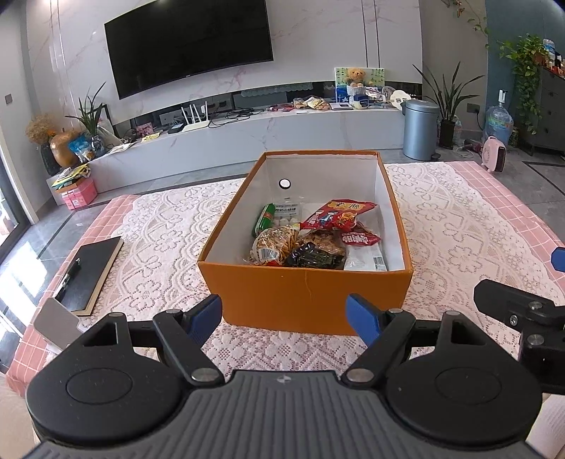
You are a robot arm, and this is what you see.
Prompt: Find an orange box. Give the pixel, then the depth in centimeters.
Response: (303, 293), 26 cm

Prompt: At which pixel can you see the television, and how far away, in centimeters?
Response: (189, 44), 137 cm

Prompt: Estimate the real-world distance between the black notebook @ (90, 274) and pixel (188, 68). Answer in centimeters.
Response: 166 cm

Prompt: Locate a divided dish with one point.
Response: not in view

